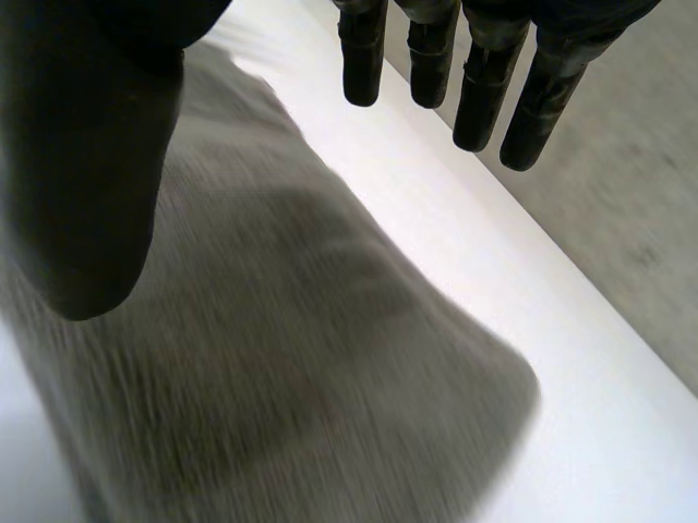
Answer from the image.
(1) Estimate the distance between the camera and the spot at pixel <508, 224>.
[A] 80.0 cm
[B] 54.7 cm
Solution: [B] 54.7 cm
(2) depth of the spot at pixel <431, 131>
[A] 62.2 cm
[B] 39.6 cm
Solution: [A] 62.2 cm
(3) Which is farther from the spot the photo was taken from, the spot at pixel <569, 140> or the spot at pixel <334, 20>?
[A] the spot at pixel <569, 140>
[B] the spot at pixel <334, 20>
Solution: [B] the spot at pixel <334, 20>
